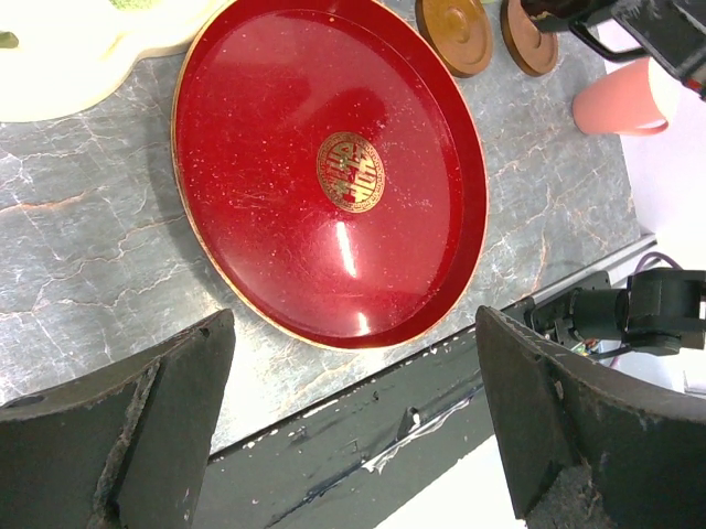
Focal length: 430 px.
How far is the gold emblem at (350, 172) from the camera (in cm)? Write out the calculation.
Real span ≈ 7.0 cm
Opposite edges: (350, 132), (350, 212)
Apparent span = 212 − 132 = 80 px
Distance = focal length × real span / apparent span = 430 × 7.0 / 80 = 37.6 cm
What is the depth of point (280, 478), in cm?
31.4
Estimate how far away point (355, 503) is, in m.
0.346
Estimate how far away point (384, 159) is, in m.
0.395
